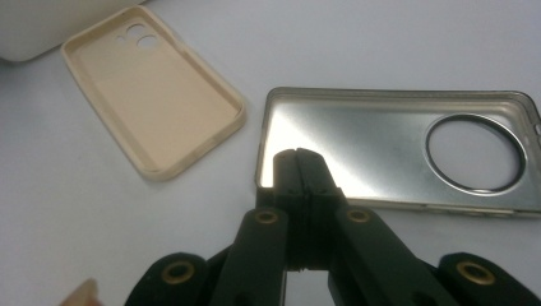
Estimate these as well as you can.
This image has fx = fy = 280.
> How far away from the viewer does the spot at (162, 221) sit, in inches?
6.5 inches.
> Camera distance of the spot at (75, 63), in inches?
9.2 inches.
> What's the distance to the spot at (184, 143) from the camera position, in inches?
7.4 inches.
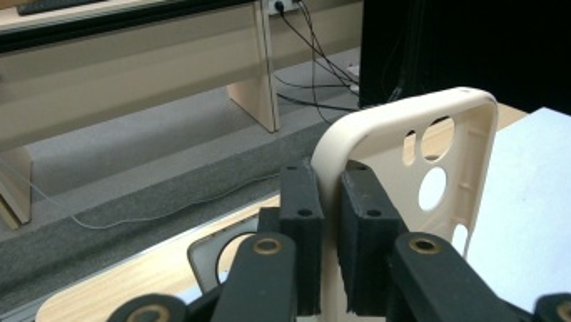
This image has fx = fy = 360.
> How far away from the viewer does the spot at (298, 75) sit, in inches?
98.2 inches.
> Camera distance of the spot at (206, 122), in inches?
83.4 inches.
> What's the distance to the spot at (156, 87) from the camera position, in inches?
61.2 inches.
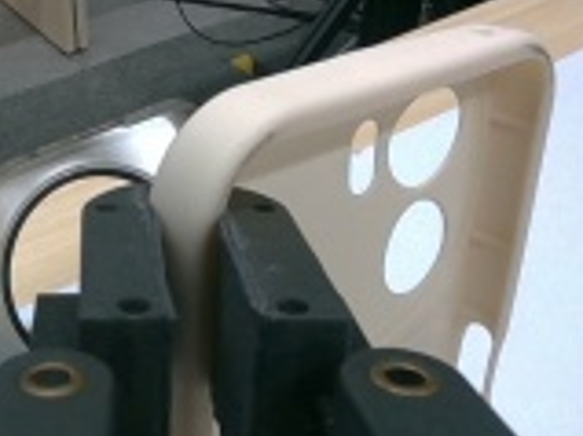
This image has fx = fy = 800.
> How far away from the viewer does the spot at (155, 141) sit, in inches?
7.9 inches.
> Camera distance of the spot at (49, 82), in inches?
66.8 inches.
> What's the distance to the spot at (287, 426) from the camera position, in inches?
3.2 inches.
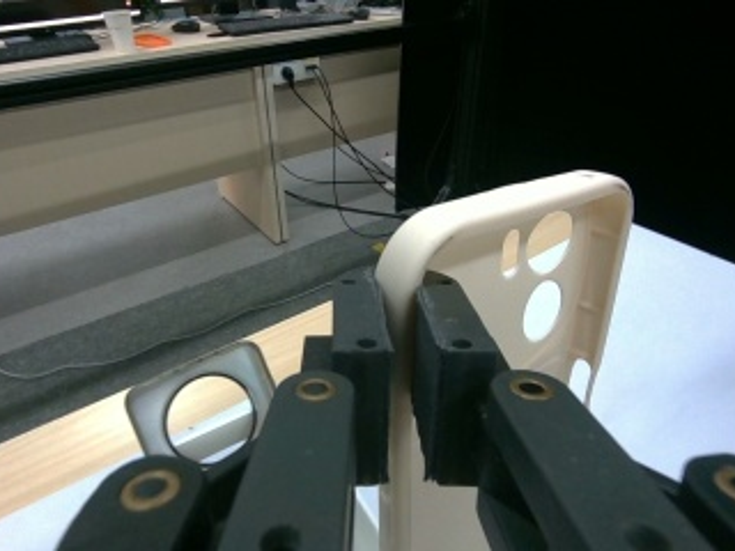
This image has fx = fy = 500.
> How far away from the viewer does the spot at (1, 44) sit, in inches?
57.6 inches.
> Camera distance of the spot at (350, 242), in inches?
77.0 inches.
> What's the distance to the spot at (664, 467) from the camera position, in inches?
14.8 inches.
